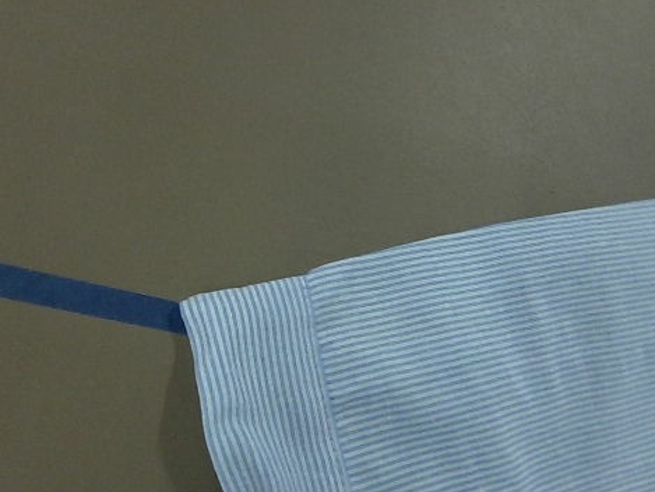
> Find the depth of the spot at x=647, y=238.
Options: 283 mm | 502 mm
283 mm
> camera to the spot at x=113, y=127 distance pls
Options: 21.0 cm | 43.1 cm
21.0 cm
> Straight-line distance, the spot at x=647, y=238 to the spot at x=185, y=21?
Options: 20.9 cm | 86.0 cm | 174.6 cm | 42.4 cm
20.9 cm
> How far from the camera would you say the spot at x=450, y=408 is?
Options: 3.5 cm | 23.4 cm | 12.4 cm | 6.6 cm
23.4 cm
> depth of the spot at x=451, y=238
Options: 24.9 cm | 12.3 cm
24.9 cm
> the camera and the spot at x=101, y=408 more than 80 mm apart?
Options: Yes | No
Yes
